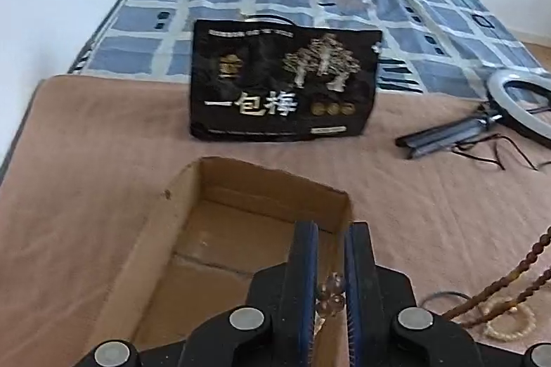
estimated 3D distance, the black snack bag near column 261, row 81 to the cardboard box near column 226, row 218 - 17 cm.
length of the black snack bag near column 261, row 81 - 23 cm.
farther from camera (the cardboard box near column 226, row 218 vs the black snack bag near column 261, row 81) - The black snack bag.
